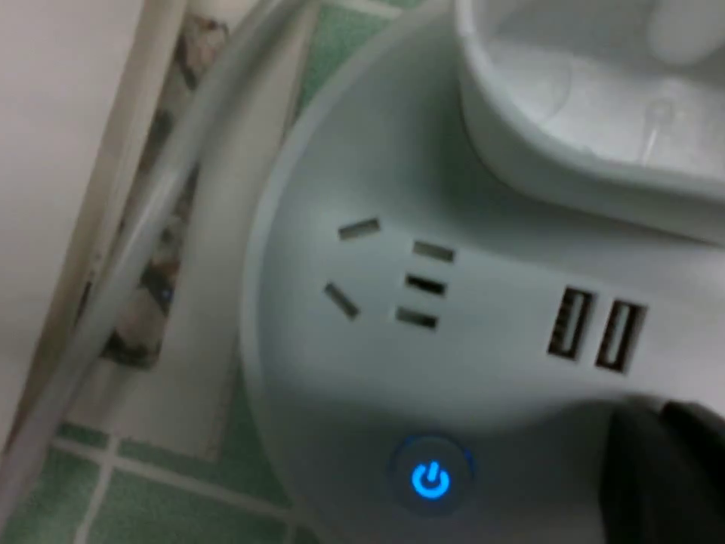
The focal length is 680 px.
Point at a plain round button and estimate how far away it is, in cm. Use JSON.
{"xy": [430, 474], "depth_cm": 12.7}
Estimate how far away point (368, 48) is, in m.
0.123
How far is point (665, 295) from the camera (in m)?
0.121
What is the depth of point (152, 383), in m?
0.159
